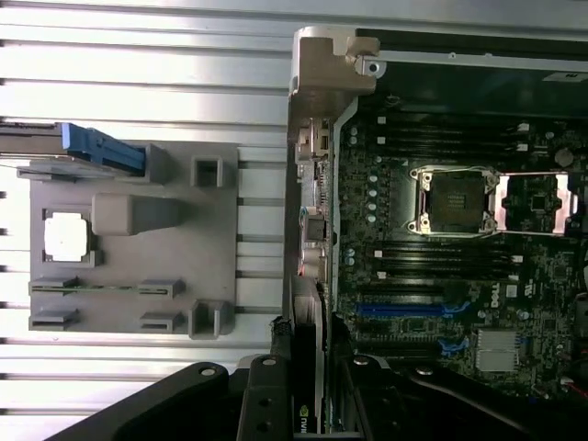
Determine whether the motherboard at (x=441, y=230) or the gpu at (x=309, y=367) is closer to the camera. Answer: the gpu
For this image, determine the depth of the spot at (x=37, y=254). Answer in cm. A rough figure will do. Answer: 38 centimetres
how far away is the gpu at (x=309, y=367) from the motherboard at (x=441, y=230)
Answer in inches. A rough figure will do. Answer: 12 inches
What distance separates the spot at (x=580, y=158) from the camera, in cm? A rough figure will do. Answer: 39 centimetres
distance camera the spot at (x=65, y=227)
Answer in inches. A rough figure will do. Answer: 15 inches
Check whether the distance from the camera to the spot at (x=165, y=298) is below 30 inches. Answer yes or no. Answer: yes
